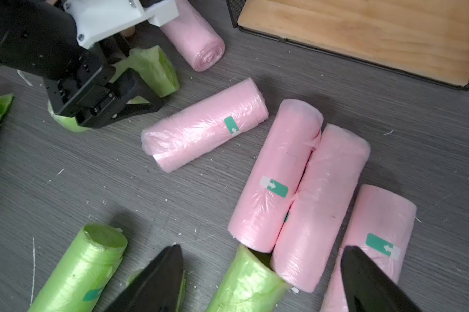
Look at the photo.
Operator: Which side of the pink roll at [265, 200], right or left as the camera sees it, would you poke so that it slides farther from the lime green plastic trash-bag roll at [62, 306]?
Robot: Left
Operator: If the photo were flipped upside down, which of the lime green plastic trash-bag roll at [62, 306] or the pink roll at [265, 200] would end up nearer the top edge?
Robot: The lime green plastic trash-bag roll
Operator: A curtain is lowered over the photo from its top edge. Which of the lime green plastic trash-bag roll at [62, 306] or the pink roll at [265, 200] gets covered first?
Robot: The pink roll
Operator: If this photo were rotated a full 360 degrees, would the lime green plastic trash-bag roll at [62, 306] end up to the right or left of the pink roll at [265, 200]?
Robot: Left
